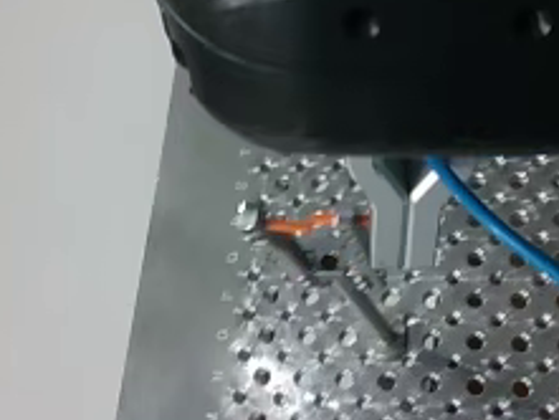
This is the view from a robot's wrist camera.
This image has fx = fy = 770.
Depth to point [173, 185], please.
Around 43 centimetres.
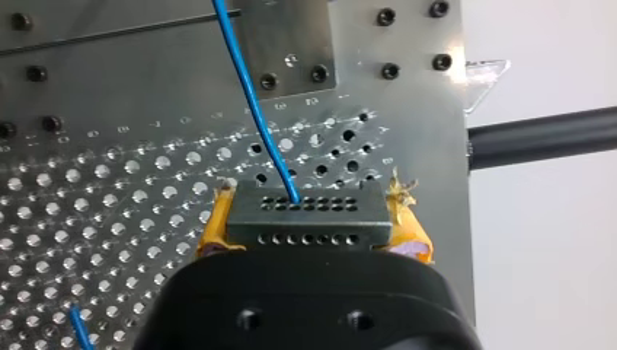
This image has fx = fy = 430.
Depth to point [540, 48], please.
Around 29 centimetres.
